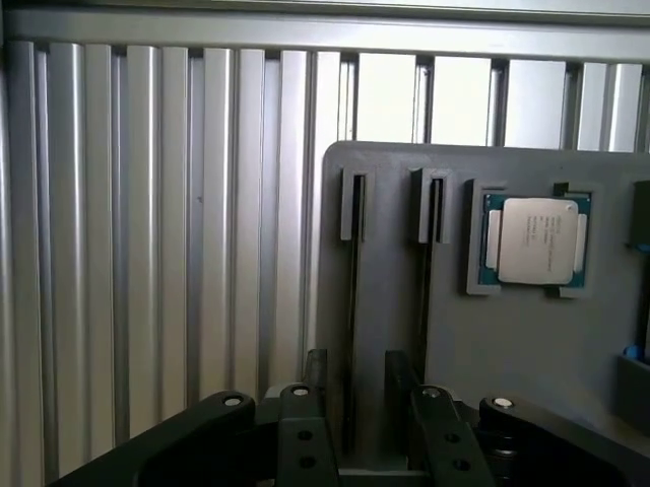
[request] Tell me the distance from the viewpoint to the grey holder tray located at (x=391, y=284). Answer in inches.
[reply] 8.2 in
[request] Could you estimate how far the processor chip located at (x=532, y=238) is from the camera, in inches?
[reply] 7.6 in
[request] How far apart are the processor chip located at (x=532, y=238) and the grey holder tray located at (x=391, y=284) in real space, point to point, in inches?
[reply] 2.8 in
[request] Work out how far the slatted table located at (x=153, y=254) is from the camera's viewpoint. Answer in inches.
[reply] 8.5 in
